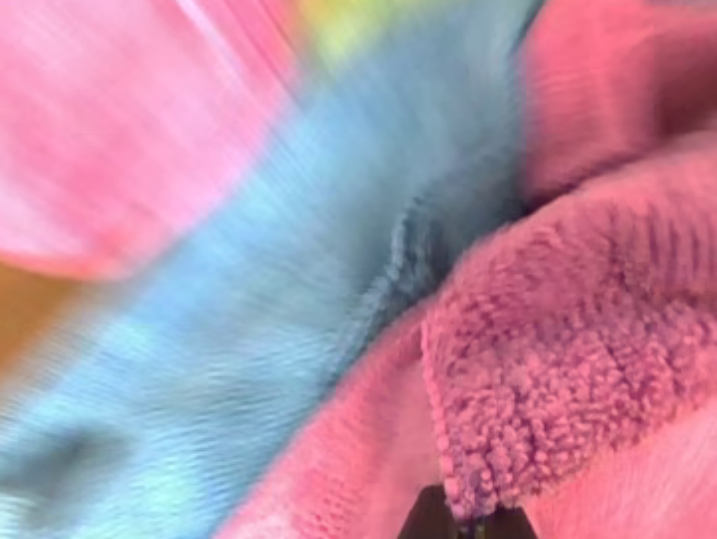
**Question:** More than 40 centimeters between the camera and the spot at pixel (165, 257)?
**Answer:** No.

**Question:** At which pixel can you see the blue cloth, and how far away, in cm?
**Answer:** (275, 269), 20 centimeters

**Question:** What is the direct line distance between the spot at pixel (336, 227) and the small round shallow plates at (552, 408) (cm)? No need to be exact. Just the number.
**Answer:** No small round shallow plates in view.

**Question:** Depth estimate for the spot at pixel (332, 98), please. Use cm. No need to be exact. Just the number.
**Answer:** 20

